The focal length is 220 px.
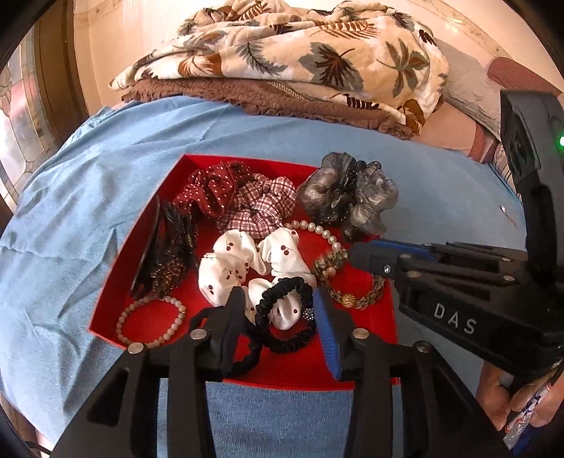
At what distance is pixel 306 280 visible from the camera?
16.0 centimetres

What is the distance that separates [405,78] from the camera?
1.128ft

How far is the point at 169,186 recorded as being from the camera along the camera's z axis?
0.728 ft

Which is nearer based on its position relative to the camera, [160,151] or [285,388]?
[285,388]

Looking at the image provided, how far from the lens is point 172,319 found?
0.511ft

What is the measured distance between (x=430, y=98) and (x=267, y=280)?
55.9cm

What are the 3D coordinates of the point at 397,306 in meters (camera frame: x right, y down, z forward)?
(0.117, 0.069, 0.186)

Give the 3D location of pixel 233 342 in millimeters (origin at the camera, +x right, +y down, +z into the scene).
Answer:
(-19, 43, 80)

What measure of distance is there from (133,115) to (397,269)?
1.881ft

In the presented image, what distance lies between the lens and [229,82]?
39.9cm

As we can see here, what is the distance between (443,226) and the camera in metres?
0.269

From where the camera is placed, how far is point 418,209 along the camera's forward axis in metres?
0.283

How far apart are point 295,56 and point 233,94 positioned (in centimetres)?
17.1

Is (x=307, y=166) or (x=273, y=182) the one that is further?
(x=307, y=166)

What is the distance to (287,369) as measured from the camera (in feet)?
0.472

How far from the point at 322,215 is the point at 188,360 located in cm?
19.2

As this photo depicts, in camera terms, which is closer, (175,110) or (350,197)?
(350,197)

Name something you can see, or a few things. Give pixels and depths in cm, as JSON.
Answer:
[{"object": "red tray", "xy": [116, 275], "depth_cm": 14.5}, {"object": "black scrunchie", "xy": [286, 321], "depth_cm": 15.2}]
